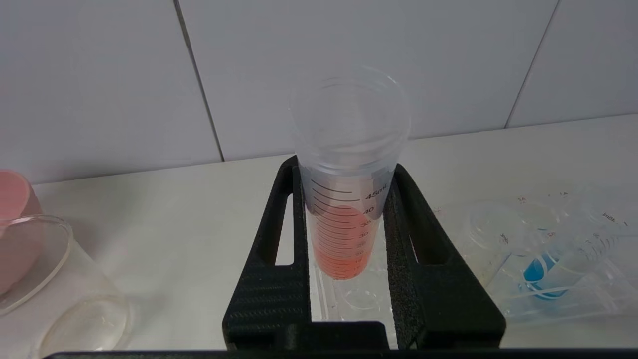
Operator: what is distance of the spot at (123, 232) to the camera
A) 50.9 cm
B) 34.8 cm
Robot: B
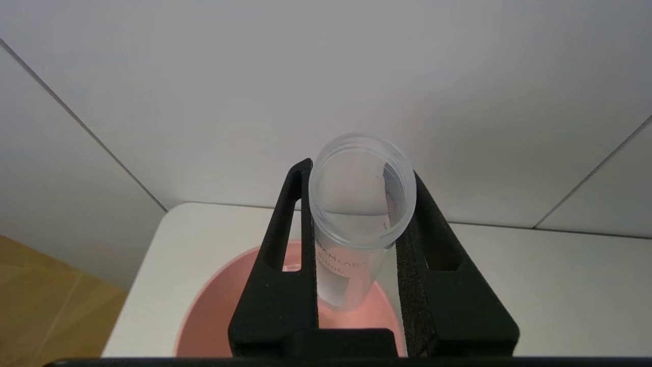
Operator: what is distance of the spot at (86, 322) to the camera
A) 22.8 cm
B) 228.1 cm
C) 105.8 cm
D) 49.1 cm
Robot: C
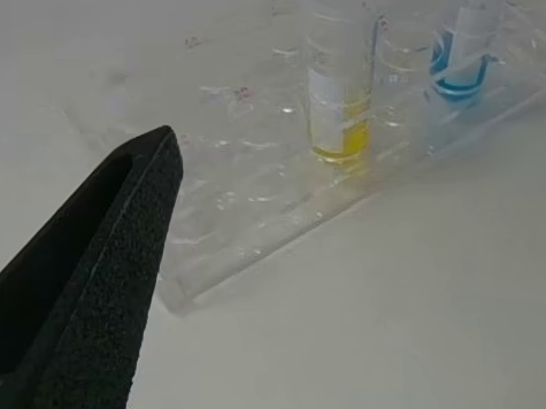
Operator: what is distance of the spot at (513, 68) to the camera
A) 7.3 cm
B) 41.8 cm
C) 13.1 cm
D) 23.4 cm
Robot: B
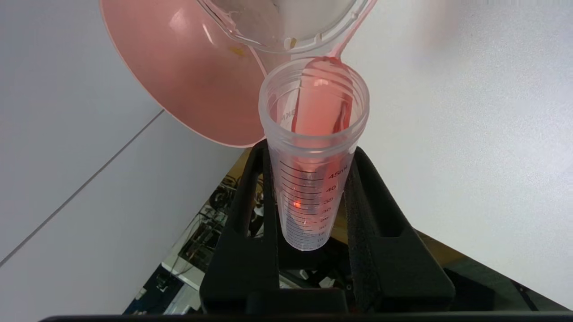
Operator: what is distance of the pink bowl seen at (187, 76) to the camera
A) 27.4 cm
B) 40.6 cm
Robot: A
